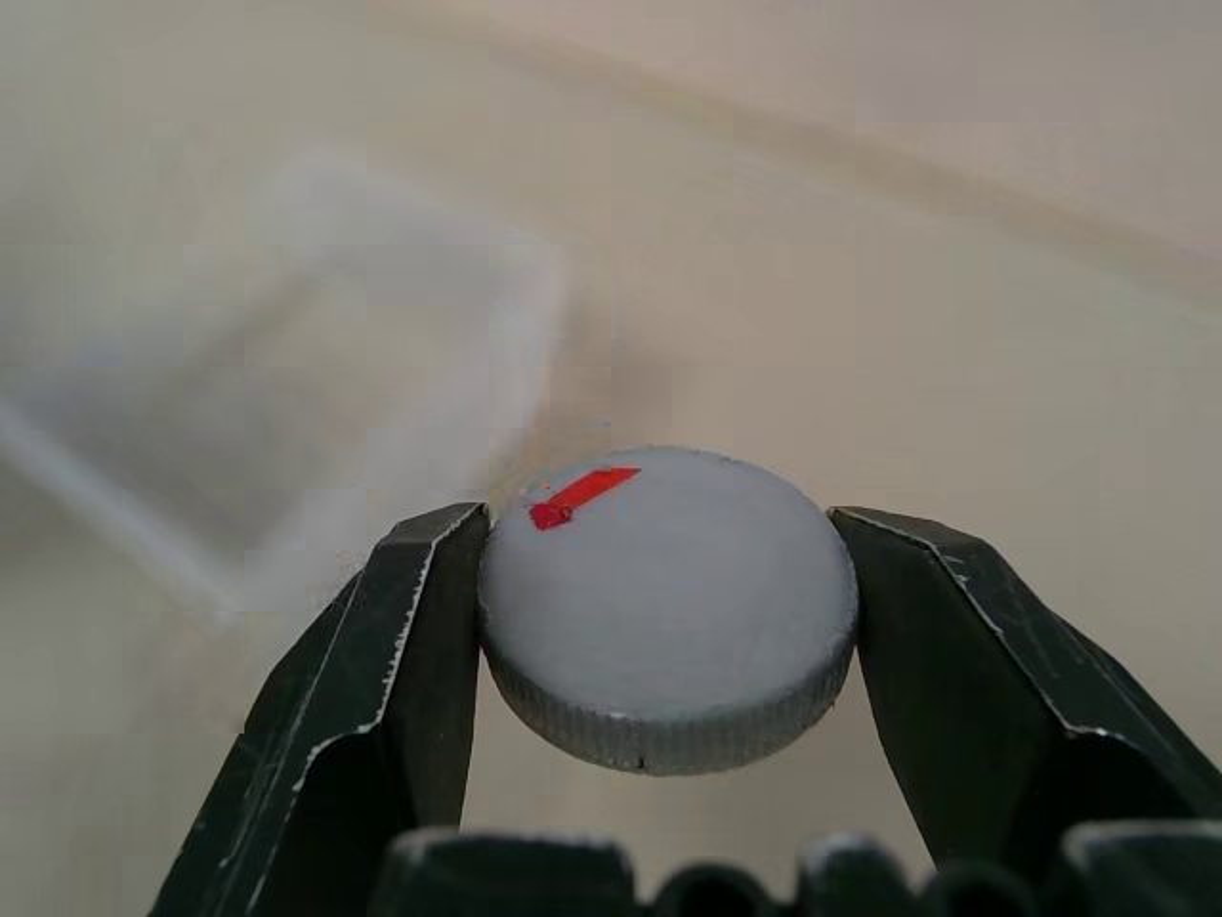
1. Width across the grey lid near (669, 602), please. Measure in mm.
Best guess: 44 millimeters.
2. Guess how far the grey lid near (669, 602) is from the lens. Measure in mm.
Depth: 85 millimeters.
